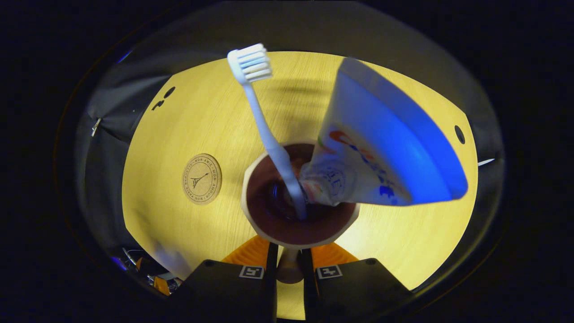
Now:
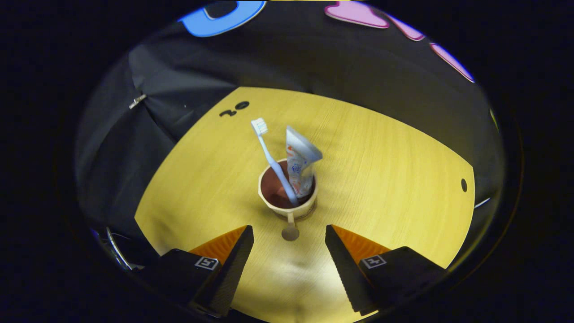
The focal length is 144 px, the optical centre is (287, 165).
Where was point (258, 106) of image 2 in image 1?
[183, 87]
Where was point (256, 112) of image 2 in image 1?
[181, 93]
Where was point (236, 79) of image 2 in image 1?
[167, 70]
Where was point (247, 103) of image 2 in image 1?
[174, 88]
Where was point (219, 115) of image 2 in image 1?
[152, 108]
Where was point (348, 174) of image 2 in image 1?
[255, 134]
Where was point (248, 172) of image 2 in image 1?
[167, 157]
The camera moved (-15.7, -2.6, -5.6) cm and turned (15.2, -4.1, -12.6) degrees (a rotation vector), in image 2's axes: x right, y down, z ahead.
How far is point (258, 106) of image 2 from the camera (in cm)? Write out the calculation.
Same point in image 1: (183, 87)
Lens distortion: too large to triangulate
Estimated depth ≈ 44.8 cm
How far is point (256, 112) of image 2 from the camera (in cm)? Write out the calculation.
Same point in image 1: (181, 93)
Lens distortion: too large to triangulate
Estimated depth ≈ 43.1 cm
